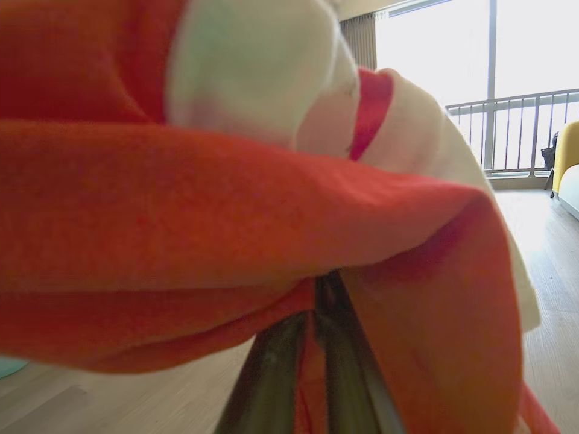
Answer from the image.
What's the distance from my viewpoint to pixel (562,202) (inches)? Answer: The camera is 80.3 inches from pixel (562,202).
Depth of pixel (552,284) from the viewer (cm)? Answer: Looks like 114.0 centimeters.
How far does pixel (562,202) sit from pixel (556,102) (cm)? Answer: Roughly 136.5 centimeters in a straight line.
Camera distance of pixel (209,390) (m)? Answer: 0.888 meters, roughly.
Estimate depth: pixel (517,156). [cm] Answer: Around 304.7 centimeters.
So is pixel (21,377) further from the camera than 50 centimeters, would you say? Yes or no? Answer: yes
